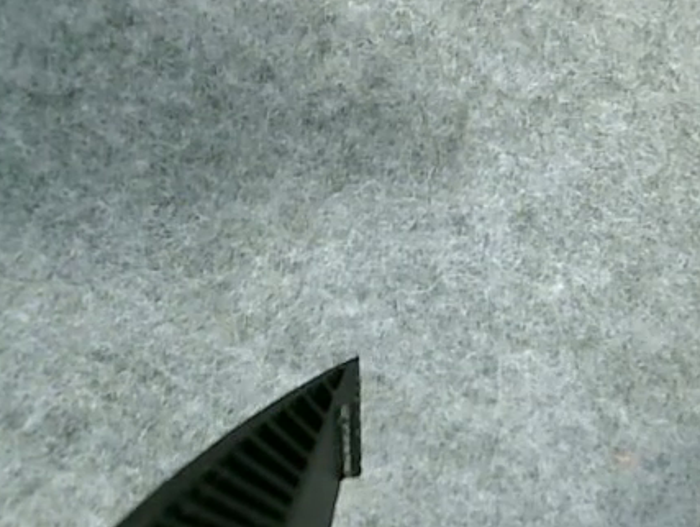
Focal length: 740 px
### Tell me how far into the scene point (551, 453) sits, measured from the camera. Report lengths in inches.
About 6.8 inches.

### Measure the straight-line distance from point (354, 316) to point (294, 488). Report lengths in inches.
About 2.8 inches.

### Which is farther away in this picture, point (228, 35) or point (294, 488)?
Point (228, 35).

### Estimate the real-world distance between point (266, 169) and point (27, 435). Report lengths in inches.
About 2.9 inches.

### How far would I have to move to get from point (551, 453) to point (618, 501) in a straight line (inches)?
About 0.8 inches.

### In this picture, how far from the camera is point (354, 316) (inches)?
About 6.6 inches.

### How far away does point (266, 169) sit from the point where this was shot (inches)?
About 6.5 inches.

